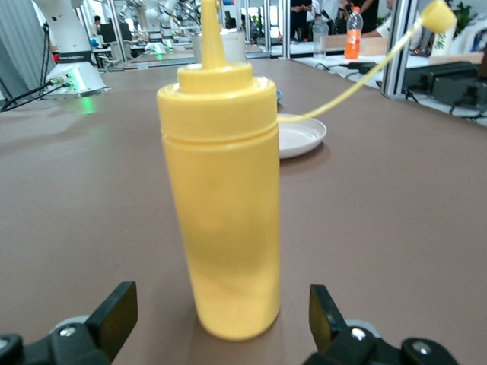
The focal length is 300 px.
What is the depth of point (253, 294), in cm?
18.0
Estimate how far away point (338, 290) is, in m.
0.23
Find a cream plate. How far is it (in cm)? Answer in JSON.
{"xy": [300, 137], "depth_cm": 52.9}
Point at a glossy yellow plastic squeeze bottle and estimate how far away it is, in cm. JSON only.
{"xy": [218, 113], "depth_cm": 12.4}
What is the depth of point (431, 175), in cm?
38.6
